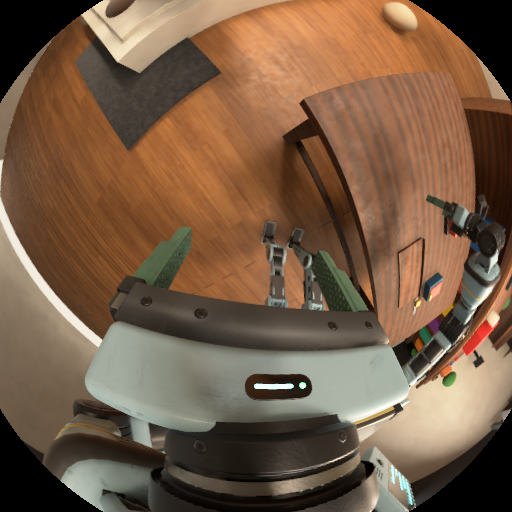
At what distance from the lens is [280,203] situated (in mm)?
1277

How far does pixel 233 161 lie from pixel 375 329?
1269 mm

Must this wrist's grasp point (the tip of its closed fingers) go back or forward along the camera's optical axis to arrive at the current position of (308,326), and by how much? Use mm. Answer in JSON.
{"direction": "back", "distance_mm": 91}

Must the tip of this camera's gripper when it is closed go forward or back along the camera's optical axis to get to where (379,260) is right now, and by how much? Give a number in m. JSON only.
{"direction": "forward", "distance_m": 0.411}

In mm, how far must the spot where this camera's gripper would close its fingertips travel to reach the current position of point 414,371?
669

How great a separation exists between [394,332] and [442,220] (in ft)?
2.588

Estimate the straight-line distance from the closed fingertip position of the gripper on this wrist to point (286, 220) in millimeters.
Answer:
1247

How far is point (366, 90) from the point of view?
27.2cm

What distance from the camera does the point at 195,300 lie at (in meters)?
0.061

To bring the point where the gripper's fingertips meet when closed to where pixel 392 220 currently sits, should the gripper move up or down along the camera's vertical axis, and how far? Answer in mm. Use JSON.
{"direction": "up", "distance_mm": 114}

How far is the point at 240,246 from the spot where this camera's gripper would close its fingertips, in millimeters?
1322

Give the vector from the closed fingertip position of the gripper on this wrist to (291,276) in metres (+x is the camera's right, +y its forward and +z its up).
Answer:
(0.329, 1.482, -0.196)

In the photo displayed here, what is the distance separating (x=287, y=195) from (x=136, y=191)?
3.986 feet

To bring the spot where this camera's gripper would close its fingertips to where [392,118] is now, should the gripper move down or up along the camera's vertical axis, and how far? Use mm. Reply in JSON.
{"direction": "up", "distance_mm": 396}

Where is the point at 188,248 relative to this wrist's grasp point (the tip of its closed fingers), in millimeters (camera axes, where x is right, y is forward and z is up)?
(-55, -11, 0)

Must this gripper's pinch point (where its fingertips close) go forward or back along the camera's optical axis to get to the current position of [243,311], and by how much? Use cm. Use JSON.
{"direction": "back", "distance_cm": 9.0}

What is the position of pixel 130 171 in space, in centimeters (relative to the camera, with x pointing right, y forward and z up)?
(-101.2, 108.9, 68.1)

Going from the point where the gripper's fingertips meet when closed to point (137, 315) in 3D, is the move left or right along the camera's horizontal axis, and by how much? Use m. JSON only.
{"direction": "left", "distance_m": 0.039}

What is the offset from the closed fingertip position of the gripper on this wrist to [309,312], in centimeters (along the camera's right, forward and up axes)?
(2.2, -8.5, -2.9)

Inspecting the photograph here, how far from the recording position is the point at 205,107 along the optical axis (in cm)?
89.1
